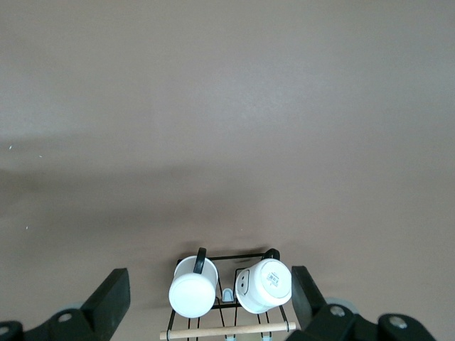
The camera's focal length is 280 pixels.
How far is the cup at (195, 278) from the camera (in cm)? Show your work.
Real size ≈ 12.8 cm
Edges: (186, 317), (203, 248)
Size in pixels = √((203 - 186)² + (317 - 248)²) = 71 px
Depth = focal length · real size / size in pixels = 280 · 12.8 / 71 = 50.5 cm
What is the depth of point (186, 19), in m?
0.56
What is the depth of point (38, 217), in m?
0.62
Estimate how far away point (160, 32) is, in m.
0.56
